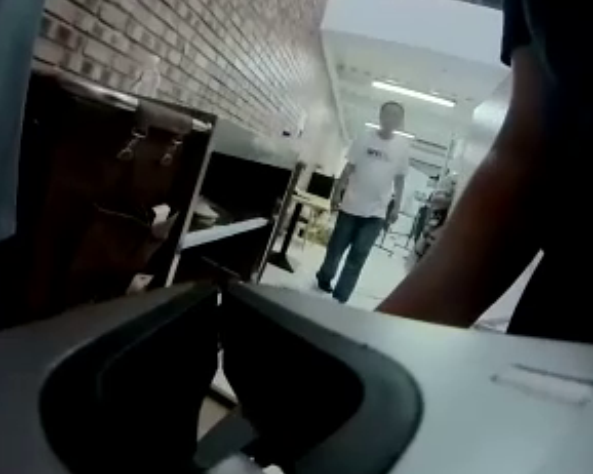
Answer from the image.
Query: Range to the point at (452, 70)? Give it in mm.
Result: The camera is 2929 mm from the point at (452, 70).
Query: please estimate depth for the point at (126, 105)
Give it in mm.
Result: Estimated at 367 mm.
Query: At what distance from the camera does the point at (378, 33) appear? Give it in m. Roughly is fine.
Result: Depth: 2.62 m.
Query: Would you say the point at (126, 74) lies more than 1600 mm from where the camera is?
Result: No
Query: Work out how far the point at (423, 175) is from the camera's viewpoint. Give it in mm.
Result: Around 5841 mm.
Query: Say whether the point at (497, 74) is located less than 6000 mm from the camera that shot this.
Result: Yes
